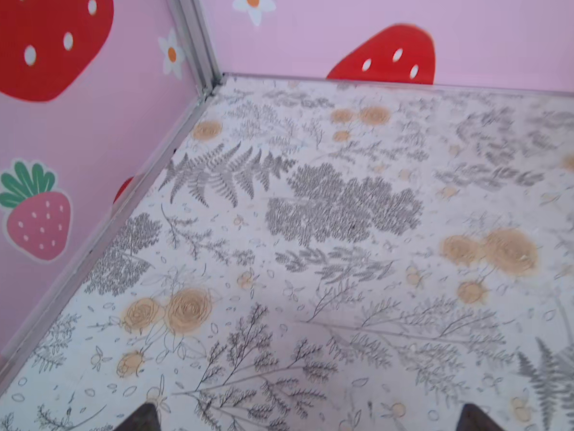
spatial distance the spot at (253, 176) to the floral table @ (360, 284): 17 centimetres
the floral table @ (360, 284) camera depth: 27 centimetres
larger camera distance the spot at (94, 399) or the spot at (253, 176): the spot at (253, 176)
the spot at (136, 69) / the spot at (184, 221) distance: 22 centimetres
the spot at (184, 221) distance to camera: 34 centimetres
